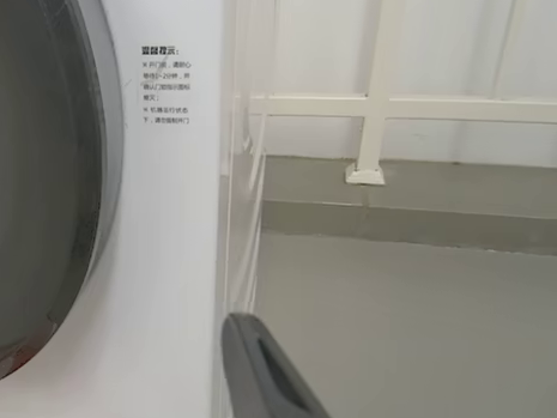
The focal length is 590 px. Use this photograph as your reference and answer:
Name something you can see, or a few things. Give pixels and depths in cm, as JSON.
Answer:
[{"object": "white railing", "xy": [520, 115], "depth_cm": 132.5}]

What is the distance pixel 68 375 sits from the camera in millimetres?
459

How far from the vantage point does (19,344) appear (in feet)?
1.299

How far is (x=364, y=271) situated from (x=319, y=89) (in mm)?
415

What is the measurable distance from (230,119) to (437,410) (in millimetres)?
592

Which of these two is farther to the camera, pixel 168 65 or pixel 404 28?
pixel 404 28

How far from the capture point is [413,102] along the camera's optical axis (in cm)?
130.8

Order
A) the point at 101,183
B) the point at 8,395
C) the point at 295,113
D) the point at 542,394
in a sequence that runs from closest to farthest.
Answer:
the point at 101,183 < the point at 8,395 < the point at 542,394 < the point at 295,113

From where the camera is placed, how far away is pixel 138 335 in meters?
0.439

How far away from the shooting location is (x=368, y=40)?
130.8 centimetres

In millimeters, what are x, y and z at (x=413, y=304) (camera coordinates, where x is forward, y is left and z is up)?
(1072, -212, -161)

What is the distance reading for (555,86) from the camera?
4.348 feet

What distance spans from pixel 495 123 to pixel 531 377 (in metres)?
0.658

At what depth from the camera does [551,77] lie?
132.0 centimetres

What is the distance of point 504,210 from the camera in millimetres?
1250

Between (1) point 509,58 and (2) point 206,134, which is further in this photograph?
(1) point 509,58

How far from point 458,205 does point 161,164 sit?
0.963m

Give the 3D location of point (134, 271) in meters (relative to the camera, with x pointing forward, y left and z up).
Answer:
(0.416, 0.101, -0.043)
